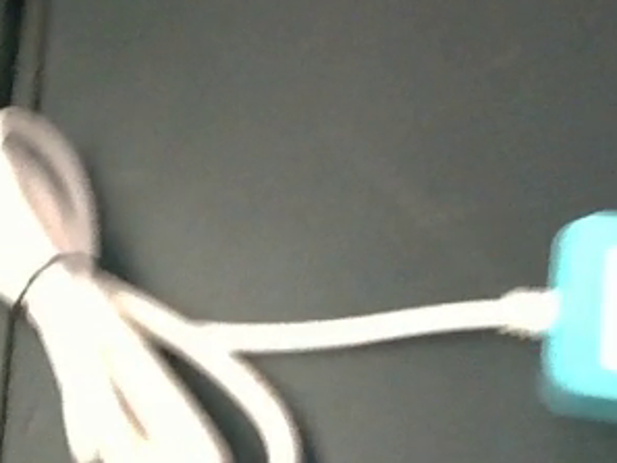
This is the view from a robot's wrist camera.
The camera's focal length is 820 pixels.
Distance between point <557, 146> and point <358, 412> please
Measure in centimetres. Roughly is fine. about 10 centimetres
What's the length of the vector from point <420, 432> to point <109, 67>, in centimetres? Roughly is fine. about 18 centimetres
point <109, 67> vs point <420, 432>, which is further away point <109, 67>
